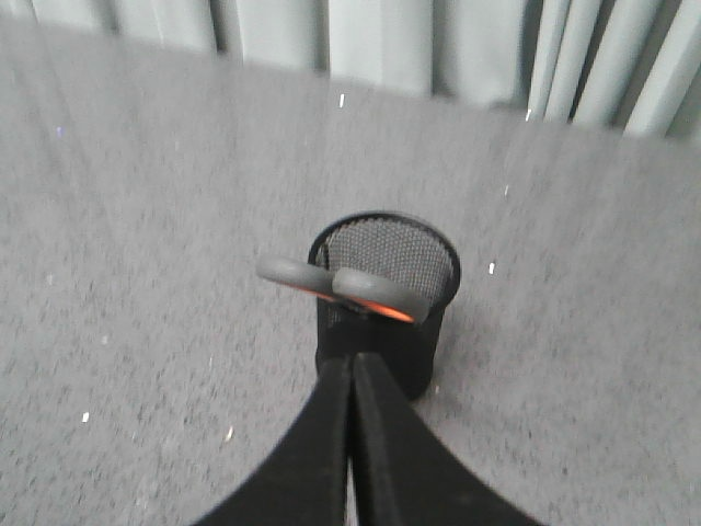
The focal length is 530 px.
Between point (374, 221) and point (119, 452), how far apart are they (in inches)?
8.03

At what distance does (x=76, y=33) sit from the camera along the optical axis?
28.75 inches

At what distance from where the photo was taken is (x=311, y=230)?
0.471 metres

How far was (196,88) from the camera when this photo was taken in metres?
0.642

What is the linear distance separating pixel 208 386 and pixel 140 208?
204mm

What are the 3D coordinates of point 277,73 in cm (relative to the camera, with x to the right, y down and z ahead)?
(-9.6, -22.1, 67.2)

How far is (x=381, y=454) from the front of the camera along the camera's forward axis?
7.6 cm

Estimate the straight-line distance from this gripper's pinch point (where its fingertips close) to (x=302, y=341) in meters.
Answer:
0.271

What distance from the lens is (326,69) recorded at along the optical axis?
690 millimetres

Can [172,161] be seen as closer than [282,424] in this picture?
No

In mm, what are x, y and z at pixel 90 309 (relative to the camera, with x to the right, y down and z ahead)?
(-194, 43, 397)

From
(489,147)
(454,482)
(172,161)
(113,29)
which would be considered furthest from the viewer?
(113,29)

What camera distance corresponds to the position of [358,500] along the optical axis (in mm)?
98

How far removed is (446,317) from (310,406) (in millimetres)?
325

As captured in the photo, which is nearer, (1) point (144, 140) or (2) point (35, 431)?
(2) point (35, 431)

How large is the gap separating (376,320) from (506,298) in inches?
7.05

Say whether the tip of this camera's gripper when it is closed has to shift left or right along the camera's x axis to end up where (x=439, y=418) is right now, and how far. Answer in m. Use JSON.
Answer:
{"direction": "right", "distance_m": 0.054}

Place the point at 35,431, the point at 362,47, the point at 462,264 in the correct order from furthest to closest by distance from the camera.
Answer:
the point at 362,47 → the point at 462,264 → the point at 35,431

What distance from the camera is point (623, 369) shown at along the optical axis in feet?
1.235

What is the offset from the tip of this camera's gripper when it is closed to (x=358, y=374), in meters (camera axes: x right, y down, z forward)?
(0.000, -0.008, -0.015)

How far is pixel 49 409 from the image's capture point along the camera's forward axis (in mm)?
338

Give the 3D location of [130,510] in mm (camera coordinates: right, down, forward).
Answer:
(-122, 141, 295)

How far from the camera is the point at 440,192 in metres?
0.520

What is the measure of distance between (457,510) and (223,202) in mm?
459

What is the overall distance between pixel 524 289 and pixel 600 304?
5.8 centimetres

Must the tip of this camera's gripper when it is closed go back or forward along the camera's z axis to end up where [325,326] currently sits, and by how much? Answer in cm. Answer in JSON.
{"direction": "forward", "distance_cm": 19.3}

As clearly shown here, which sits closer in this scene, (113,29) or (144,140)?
(144,140)
